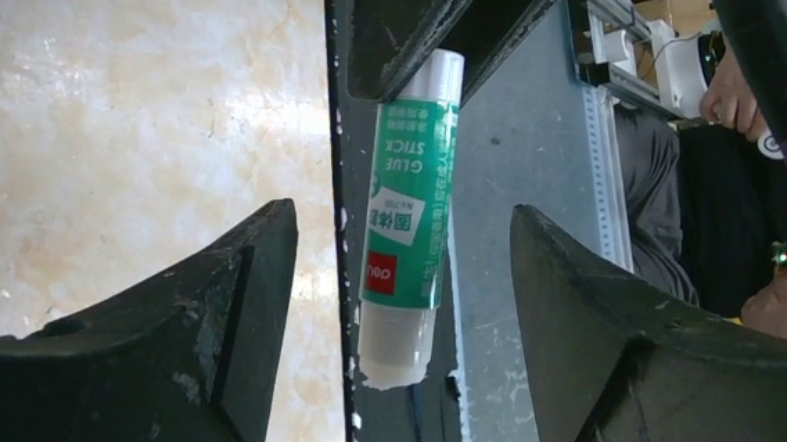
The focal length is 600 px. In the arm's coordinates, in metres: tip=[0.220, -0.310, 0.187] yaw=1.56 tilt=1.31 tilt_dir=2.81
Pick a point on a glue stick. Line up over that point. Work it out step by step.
Glue stick: pixel (416, 118)
Spot straight below the gripper: (399, 220)
Error right in the image ≈ -0.012 m, ignoring height (the point only appears right of the landing spot because of the viewpoint)
Error up in the image ≈ 0.020 m
Image right, in the arm's axes = (cos(yaw), sin(yaw)) = (cos(1.56), sin(1.56)) = (0.011, 1.000)
Image up, in the arm's axes = (-sin(yaw), cos(yaw)) = (-1.000, 0.011)
Move = error right × image right + error up × image up = -0.012 × (0.011, 1.000) + 0.020 × (-1.000, 0.011) = (-0.020, -0.012) m
Target = tip + move = (0.220, -0.310) + (-0.020, -0.012) = (0.200, -0.322) m
Length of the move = √((-0.020)² + (-0.012)²) = 0.023 m
Lined up before the move (within 0.02 m)? 0.023 ≥ 0.02, so no
